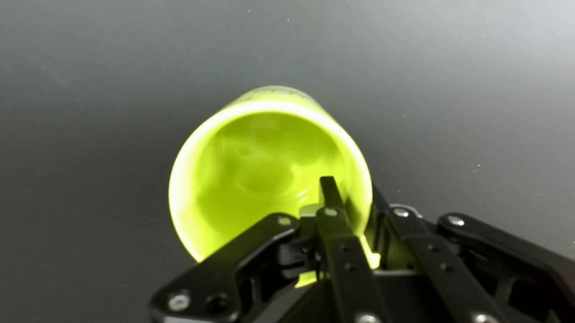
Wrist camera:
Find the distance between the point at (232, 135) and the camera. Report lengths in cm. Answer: 21.2
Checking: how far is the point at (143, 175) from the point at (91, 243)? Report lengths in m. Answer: 0.072
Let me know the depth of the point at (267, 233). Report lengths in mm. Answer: 113
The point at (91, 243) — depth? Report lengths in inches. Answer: 9.9
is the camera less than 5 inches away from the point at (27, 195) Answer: nope
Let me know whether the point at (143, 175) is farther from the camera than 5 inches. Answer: yep
